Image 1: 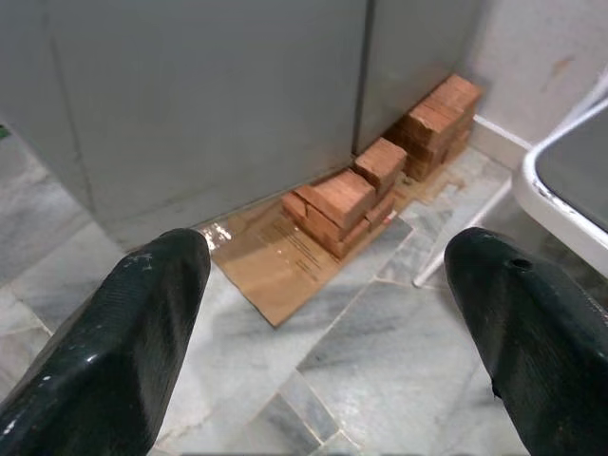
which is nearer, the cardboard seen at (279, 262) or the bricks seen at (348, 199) The bricks, I think.
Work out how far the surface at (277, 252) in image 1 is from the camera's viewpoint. About 881 mm from the camera.
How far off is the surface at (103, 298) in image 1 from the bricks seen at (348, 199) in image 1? Around 674 mm.
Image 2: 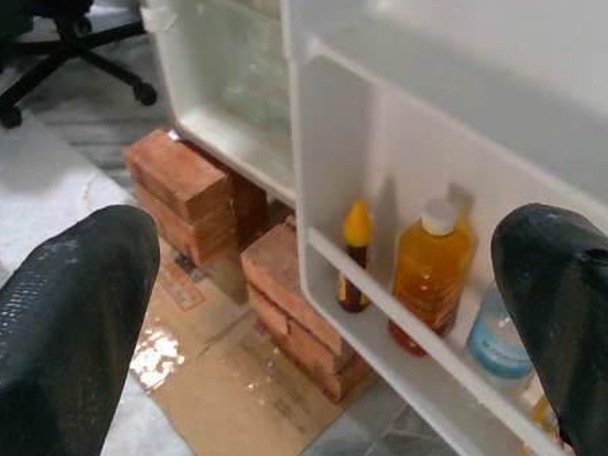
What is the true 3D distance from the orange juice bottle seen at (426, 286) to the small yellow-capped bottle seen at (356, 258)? Estimated: 88 mm.
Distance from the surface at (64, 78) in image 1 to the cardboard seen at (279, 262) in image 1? That's roughly 578 mm.
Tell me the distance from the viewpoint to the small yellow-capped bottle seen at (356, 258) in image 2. 564 mm or so.
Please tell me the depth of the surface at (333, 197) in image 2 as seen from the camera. I'd say 557 mm.
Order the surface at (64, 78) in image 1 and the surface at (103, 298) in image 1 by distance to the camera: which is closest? Going with the surface at (103, 298) in image 1.
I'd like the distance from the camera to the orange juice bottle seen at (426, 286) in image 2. 502 mm.
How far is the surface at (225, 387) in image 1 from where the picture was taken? It's roughly 740 mm from the lens.
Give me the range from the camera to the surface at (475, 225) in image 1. The camera is 720 mm from the surface at (475, 225) in image 1.
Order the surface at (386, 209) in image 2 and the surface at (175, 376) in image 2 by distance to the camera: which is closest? The surface at (386, 209) in image 2 is nearer.
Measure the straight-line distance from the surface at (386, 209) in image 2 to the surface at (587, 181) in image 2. 286 mm
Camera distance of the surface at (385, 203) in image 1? About 872 mm from the camera.
